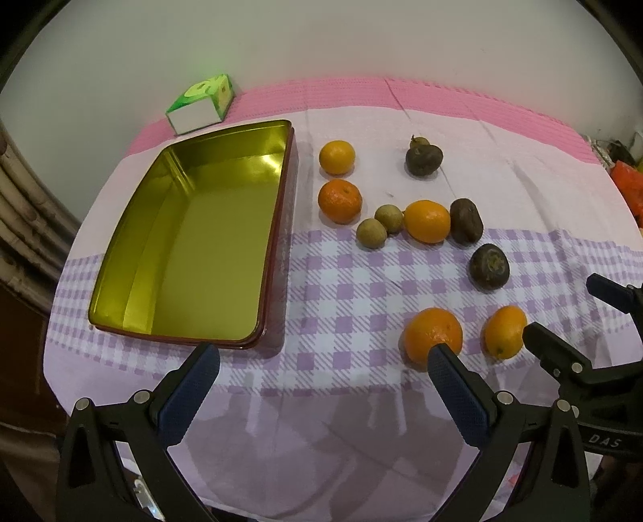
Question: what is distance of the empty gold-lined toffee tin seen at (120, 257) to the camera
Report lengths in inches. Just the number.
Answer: 7.0

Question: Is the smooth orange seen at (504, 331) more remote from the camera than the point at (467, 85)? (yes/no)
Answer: no

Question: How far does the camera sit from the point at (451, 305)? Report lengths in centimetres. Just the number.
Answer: 17.4

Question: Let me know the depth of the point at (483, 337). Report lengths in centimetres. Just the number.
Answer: 15.9

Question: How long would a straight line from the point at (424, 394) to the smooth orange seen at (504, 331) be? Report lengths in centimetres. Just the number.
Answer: 7.2

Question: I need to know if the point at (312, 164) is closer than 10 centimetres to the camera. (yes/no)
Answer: no

